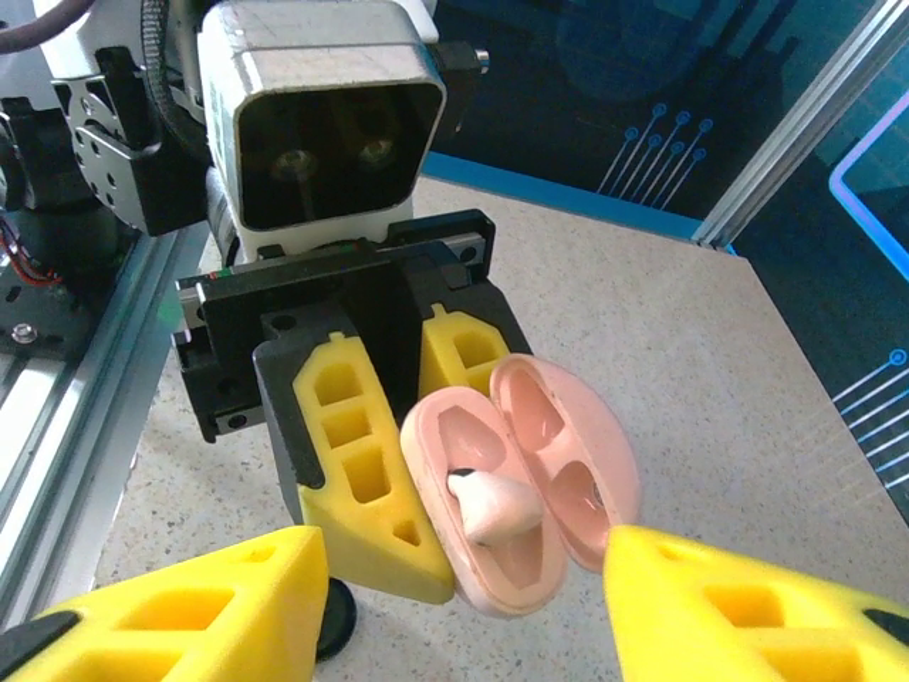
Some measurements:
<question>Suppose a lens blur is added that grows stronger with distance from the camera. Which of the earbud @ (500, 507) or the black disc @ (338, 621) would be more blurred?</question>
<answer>The black disc</answer>
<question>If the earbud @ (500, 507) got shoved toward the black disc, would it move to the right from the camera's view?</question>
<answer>No</answer>
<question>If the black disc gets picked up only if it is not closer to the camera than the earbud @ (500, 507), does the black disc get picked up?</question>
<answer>Yes</answer>
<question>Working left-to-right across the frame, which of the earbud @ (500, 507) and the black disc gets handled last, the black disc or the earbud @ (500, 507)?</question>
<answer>The earbud</answer>
